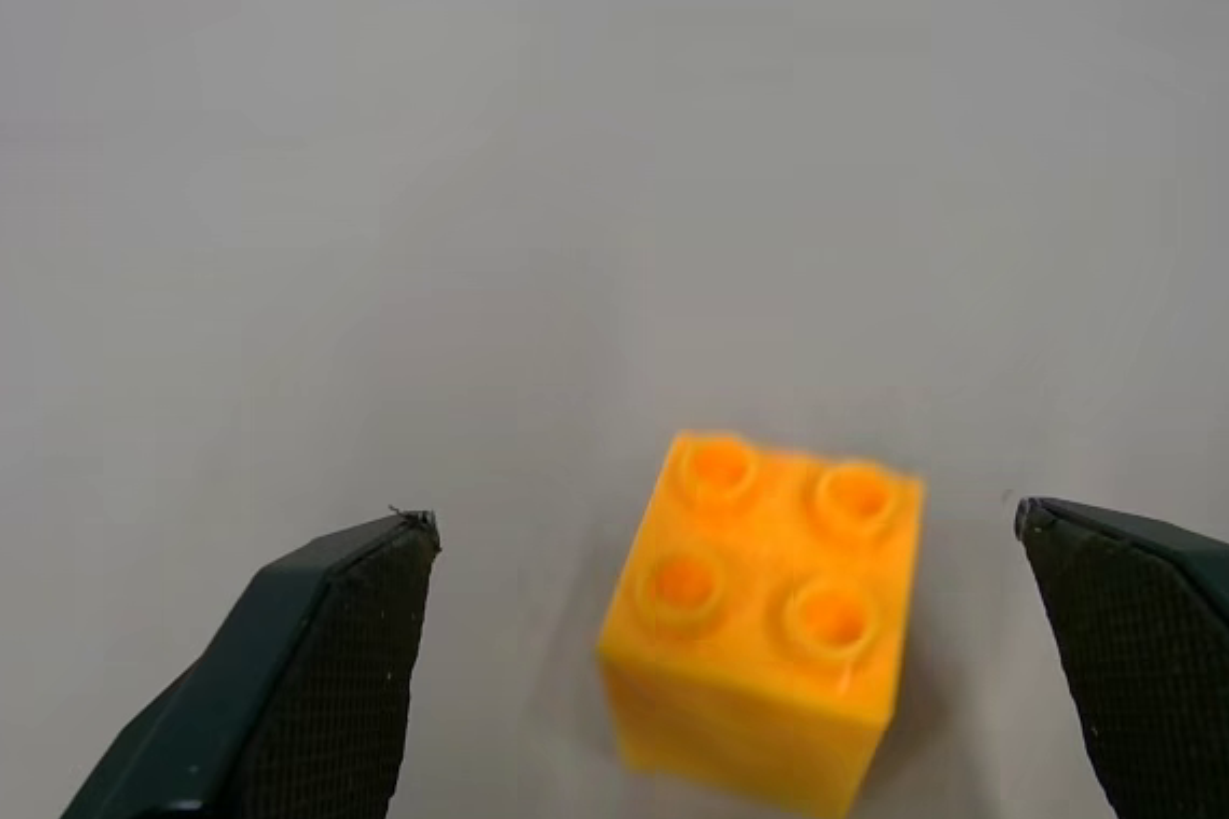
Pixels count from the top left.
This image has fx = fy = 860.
the orange-yellow cube at (764,621) width: 1.4 in
estimated depth of the orange-yellow cube at (764,621): 4.1 in
